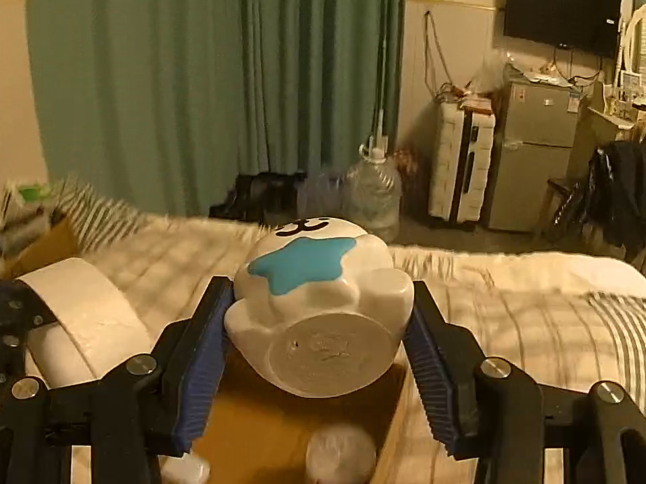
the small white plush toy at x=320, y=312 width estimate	4.7 cm
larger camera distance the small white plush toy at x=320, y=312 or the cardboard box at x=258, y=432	the cardboard box
